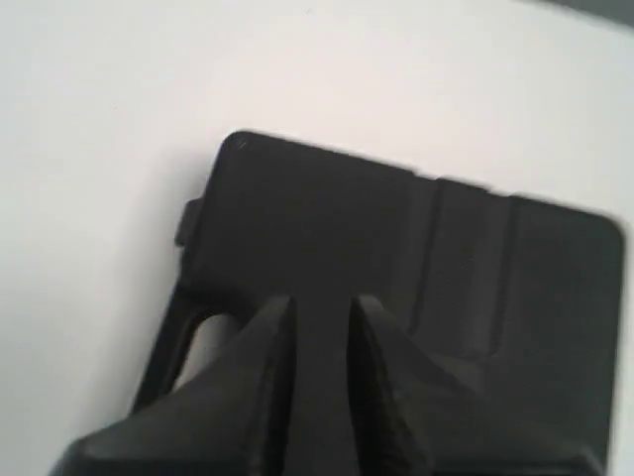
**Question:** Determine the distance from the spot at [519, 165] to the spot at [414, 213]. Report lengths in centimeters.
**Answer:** 12.4 centimeters.

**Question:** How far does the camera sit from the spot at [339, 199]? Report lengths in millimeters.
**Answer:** 237 millimeters.

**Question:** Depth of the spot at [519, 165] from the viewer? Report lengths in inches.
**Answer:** 12.7 inches.

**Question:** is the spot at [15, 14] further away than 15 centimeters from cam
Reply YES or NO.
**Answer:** YES.

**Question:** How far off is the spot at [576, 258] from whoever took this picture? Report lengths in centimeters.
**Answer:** 24.1 centimeters.

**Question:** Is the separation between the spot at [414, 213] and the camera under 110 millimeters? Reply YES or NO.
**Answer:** NO.

